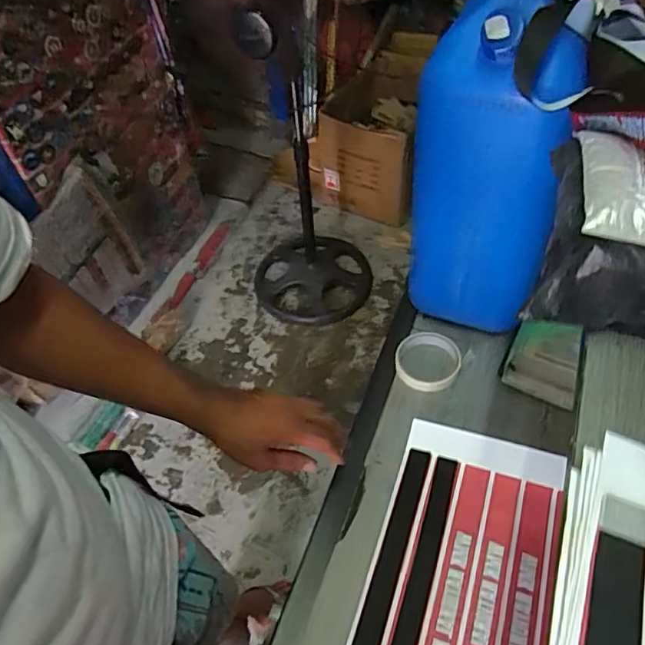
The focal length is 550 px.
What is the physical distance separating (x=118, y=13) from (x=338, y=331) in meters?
1.096

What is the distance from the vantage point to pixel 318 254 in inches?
78.69

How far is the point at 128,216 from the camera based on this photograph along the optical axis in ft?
5.846

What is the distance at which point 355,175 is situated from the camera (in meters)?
2.067

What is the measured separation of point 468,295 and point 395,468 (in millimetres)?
251

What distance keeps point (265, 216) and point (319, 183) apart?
25.3 cm

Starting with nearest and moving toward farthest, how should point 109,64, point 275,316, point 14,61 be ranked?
point 14,61, point 109,64, point 275,316

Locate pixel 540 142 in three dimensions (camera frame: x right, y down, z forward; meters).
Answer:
(0.206, -0.170, 0.525)

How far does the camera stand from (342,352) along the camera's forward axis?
176.6cm

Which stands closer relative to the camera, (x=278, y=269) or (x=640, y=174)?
(x=640, y=174)

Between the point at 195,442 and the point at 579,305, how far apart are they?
1.361 metres

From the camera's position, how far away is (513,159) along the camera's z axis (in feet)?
1.851

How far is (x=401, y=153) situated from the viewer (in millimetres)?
1897

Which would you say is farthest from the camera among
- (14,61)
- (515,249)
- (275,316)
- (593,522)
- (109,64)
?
(275,316)

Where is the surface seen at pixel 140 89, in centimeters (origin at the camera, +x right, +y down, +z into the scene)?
(-53.8, -68.6, 163.5)

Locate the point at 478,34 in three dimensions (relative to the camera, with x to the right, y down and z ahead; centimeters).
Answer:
(14.3, -26.3, 50.8)

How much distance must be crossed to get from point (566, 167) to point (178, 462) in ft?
4.462

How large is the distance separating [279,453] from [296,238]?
1.553m

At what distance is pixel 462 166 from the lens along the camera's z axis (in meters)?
0.624

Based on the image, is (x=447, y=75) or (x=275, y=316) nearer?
(x=447, y=75)

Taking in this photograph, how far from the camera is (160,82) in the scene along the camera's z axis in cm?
171.4

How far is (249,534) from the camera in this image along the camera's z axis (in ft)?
4.736
